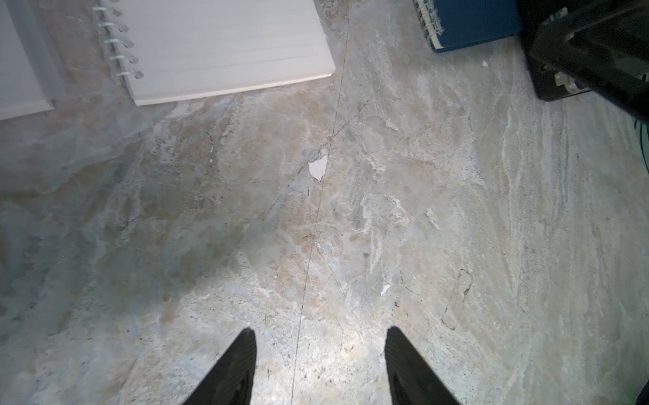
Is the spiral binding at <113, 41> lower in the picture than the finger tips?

no

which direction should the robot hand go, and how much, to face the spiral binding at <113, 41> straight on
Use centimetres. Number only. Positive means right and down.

[-13.6, -11.2]

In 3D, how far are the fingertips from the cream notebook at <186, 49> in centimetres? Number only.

19.3

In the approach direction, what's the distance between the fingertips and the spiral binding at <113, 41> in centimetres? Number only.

11.8

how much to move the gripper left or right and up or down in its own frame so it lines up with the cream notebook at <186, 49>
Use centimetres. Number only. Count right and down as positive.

[-9.5, -10.8]

